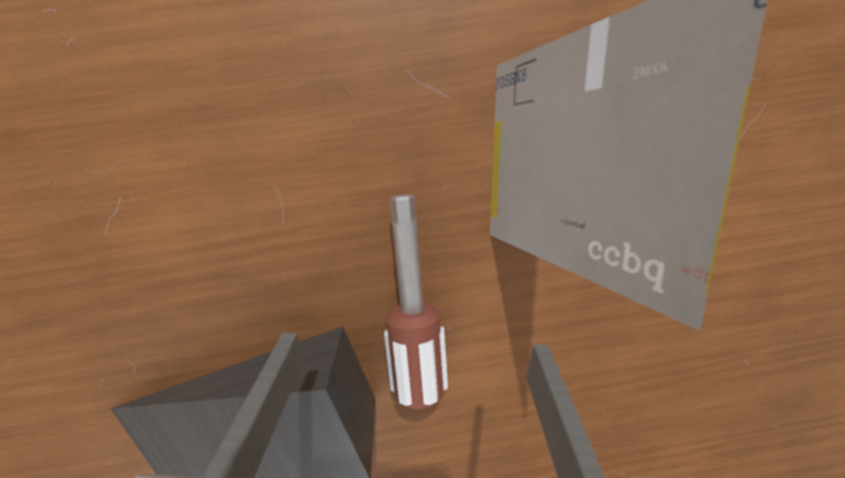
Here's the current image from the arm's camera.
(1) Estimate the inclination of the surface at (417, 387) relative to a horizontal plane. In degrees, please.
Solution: 6
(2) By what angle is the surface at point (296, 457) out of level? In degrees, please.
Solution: 22
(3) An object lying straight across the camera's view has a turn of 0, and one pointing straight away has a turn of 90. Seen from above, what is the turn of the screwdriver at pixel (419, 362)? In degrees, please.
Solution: 86
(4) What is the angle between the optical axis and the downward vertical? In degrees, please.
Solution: 15
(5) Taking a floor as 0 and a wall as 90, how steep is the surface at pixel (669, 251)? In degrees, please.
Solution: 77
